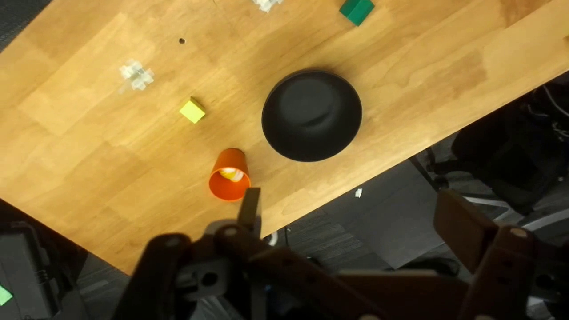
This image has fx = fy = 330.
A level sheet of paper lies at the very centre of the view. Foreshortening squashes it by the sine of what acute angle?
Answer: about 56°
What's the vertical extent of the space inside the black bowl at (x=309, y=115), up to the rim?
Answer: about 5 centimeters
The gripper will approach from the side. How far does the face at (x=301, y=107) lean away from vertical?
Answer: about 89°
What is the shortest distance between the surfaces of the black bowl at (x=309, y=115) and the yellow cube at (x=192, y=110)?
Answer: about 10 centimeters
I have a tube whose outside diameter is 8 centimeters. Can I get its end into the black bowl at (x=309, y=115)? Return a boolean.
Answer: true
